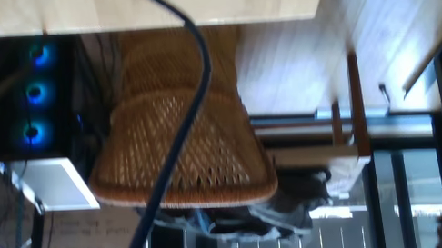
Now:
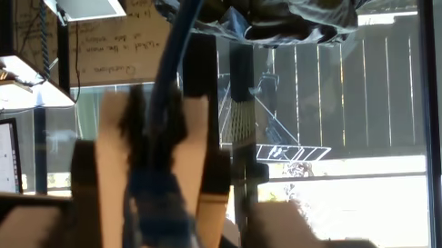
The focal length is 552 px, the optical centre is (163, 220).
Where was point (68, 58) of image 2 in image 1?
[42, 238]
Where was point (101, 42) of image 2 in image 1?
[75, 226]
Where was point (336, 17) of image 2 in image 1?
[292, 220]
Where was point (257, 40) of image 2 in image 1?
[221, 234]
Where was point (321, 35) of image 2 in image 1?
[279, 233]
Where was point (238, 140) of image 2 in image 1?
out of view
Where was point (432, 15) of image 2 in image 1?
[380, 212]
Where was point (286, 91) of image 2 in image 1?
out of view
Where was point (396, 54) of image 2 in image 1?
[351, 244]
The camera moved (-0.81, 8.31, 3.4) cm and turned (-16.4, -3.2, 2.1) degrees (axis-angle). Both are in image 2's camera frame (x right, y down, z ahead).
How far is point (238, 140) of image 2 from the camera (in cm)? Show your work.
Match in image 1: out of view, so can't triangulate
Depth by eye ≈ 266.5 cm
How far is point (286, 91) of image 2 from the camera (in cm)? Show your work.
Match in image 1: out of view, so can't triangulate
Depth by eye ≈ 284.7 cm
